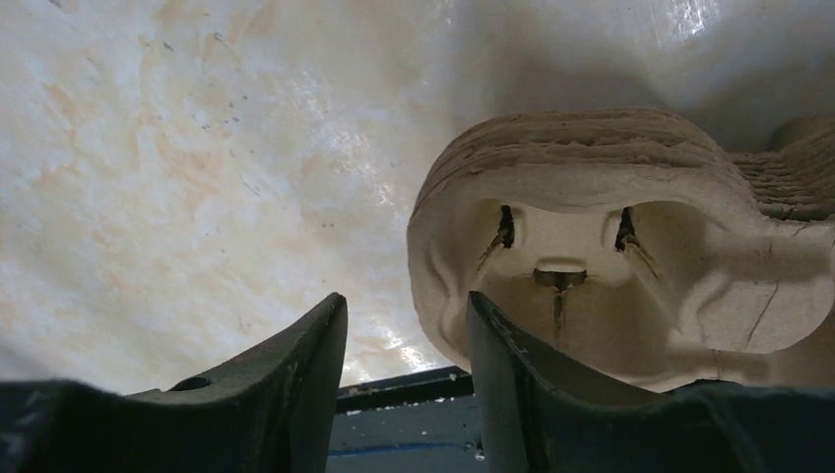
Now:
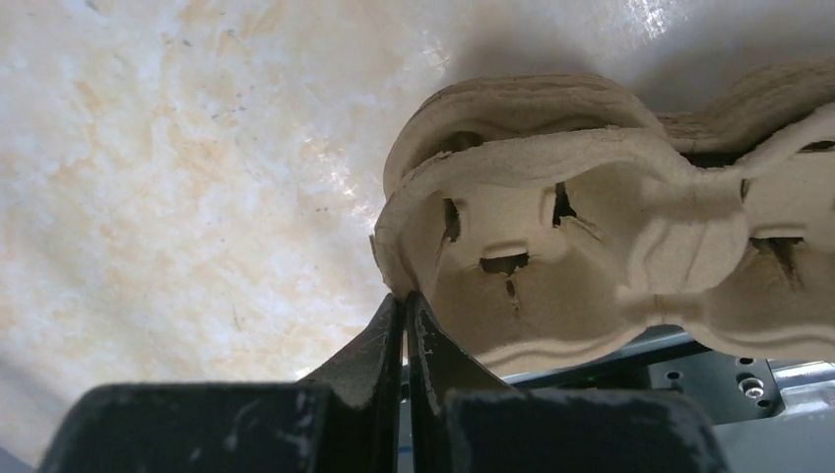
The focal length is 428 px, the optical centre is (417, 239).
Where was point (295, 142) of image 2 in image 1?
[297, 156]
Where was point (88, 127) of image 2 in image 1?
[67, 134]
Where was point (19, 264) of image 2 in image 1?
[13, 265]
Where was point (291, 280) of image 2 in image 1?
[297, 291]
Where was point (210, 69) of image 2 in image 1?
[196, 76]
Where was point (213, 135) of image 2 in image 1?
[205, 146]
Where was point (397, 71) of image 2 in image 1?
[412, 84]
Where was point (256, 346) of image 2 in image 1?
hidden
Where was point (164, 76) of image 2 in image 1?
[146, 82]
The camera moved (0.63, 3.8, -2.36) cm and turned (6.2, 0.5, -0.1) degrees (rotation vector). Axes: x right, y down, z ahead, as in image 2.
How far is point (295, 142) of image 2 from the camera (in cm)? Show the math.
Match in image 1: (297, 156)
Lens distortion: small
With the camera's turn undone = (297, 156) rotated by (-6.2, -0.5, 0.1) degrees = (295, 203)
Parallax in y = 203 - 142 = 61 px
Pixels from centre = 203 - 239 = -36 px
Depth = (focal length * move down - pixels from centre * move ahead) / parallax = (428 * 3.8 - (-36) * (-2.36)) / 61 = (1626.4 - 84.96) / 61 = 1541.44 / 61 = 25.3 cm
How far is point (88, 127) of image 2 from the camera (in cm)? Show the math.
Match in image 1: (67, 134)
Lens distortion: small
With the camera's turn undone = (67, 134) rotated by (-6.2, -0.5, 0.1) degrees = (68, 181)
Parallax in y = 181 - 127 = 54 px
Pixels from centre = 181 - 239 = -58 px
Depth = (focal length * move down - pixels from centre * move ahead) / parallax = (428 * 3.8 - (-58) * (-2.36)) / 54 = (1626.4 - 136.88) / 54 = 1489.52 / 54 = 27.6 cm
